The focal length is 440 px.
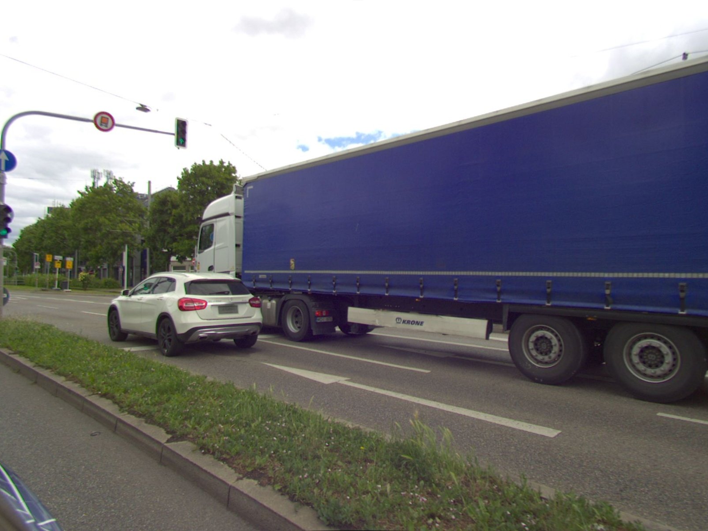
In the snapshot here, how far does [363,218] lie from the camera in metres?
8.57

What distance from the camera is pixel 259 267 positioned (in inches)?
439

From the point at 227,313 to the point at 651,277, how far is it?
5.91 metres

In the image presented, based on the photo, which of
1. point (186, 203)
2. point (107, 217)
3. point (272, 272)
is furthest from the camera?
point (107, 217)

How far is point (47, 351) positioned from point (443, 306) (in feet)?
22.5

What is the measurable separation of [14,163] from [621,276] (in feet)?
47.4

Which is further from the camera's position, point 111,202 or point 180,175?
point 111,202

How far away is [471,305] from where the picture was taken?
23.9 feet

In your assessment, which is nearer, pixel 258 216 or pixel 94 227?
pixel 258 216

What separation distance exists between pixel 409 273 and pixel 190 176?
36.3 metres

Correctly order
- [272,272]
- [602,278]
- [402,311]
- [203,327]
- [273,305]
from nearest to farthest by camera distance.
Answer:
1. [602,278]
2. [203,327]
3. [273,305]
4. [402,311]
5. [272,272]

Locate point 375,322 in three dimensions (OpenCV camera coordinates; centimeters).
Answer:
(48, 122, 959)

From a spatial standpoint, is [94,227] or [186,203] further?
[94,227]

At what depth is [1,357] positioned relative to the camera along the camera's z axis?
7.58 meters

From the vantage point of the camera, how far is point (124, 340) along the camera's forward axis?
34.8 ft

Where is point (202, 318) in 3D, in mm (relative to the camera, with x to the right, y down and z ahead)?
(-2393, 823, 7040)

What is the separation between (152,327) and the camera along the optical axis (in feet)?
27.4

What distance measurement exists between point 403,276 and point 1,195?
11.2m

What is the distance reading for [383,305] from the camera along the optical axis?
8.47 m

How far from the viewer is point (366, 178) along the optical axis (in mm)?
8567

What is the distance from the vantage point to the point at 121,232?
52.8 m

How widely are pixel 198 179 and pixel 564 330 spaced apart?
33.5 metres

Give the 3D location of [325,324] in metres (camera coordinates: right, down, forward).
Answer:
(-0.61, 1.25, 9.62)
